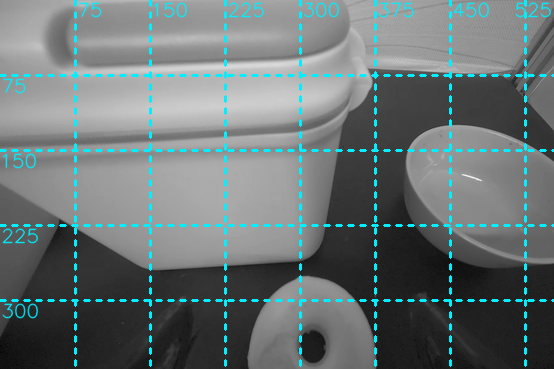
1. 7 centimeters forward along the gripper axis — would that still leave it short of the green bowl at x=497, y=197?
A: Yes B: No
A
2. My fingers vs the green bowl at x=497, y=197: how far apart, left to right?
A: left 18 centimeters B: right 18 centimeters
B
